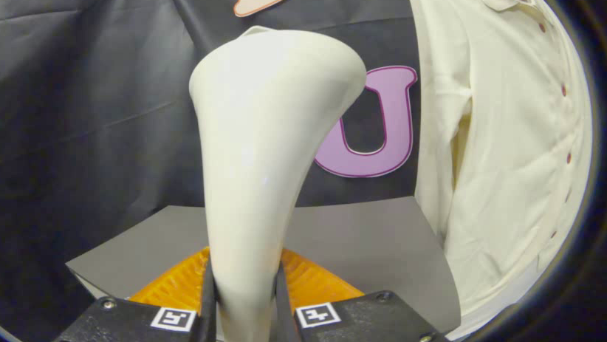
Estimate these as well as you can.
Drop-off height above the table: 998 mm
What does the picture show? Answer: A gripper holds a smooth white object that widens toward the top, in front of a dark backdrop with a purple letter U, with a cream buttoned garment on the right.
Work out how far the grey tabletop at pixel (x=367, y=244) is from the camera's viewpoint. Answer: About 11.8 inches.
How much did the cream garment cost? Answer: I can't tell its price from the photo.
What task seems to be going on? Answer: Gripping and moving an object
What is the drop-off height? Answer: 998 mm
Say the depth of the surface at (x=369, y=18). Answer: About 18.0 inches.
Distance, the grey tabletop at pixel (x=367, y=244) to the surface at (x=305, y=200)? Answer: About 15.9 inches.
